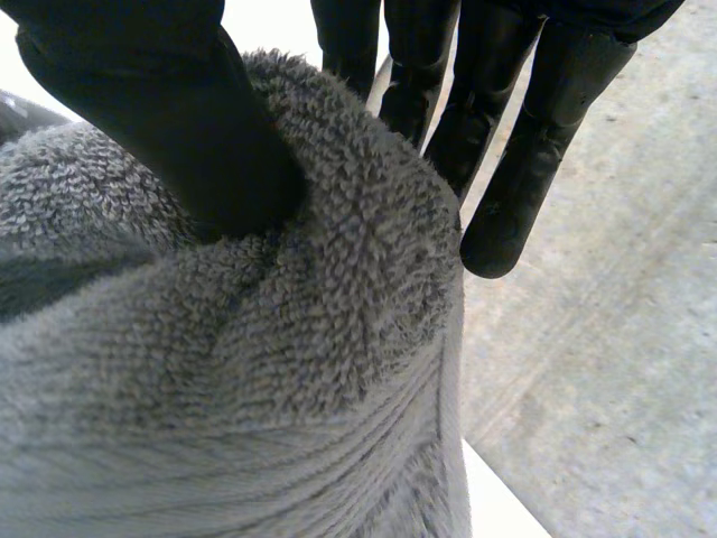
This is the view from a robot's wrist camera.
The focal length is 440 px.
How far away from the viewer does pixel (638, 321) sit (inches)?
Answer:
It's roughly 21.6 inches from the lens.
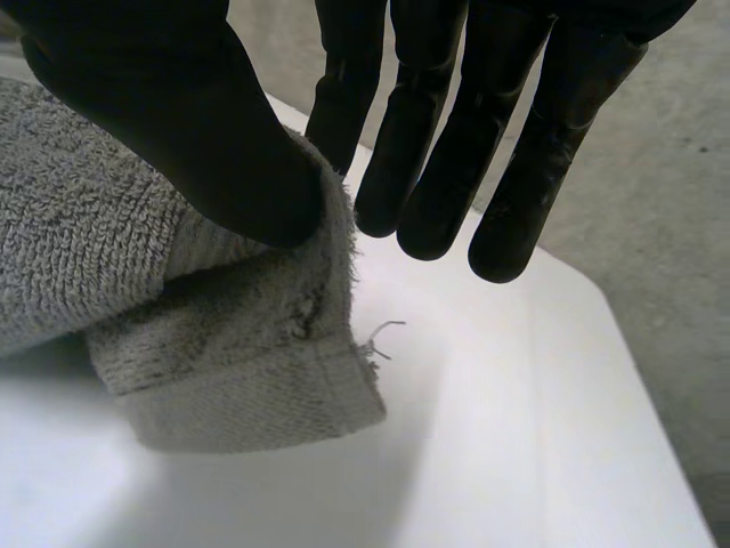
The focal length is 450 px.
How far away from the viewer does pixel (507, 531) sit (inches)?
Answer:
It's roughly 9.4 inches from the lens.
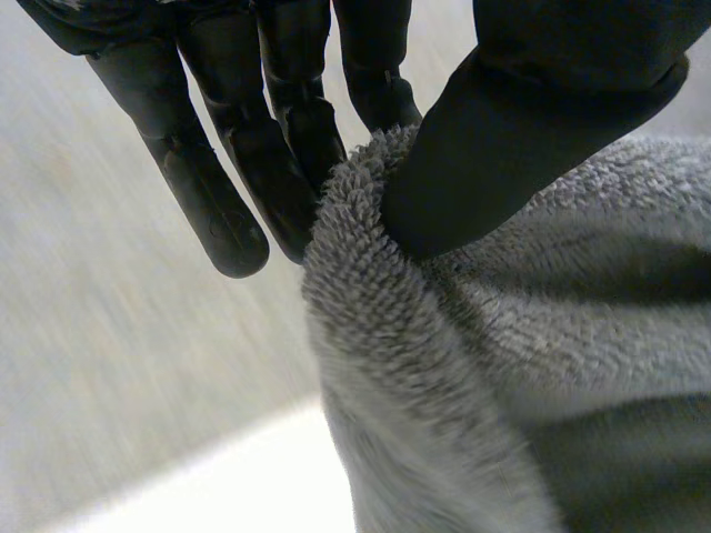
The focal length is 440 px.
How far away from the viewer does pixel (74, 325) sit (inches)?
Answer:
It's roughly 20.7 inches from the lens.
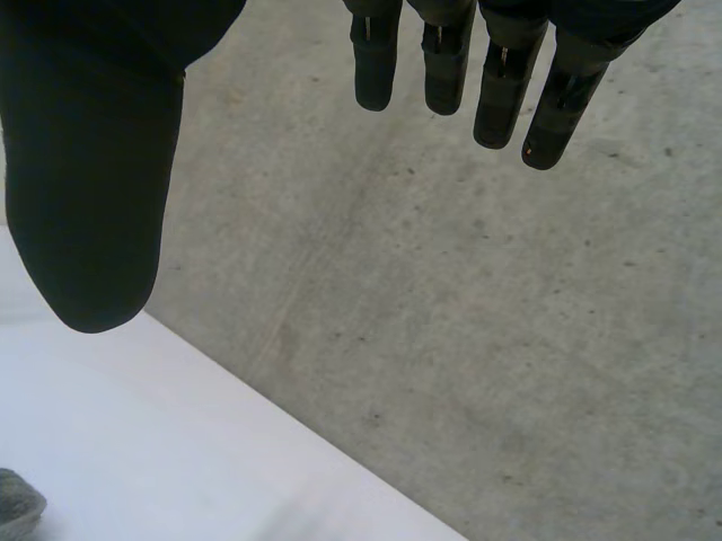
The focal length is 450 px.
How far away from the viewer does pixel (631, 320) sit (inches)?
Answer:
It's roughly 22.9 inches from the lens.
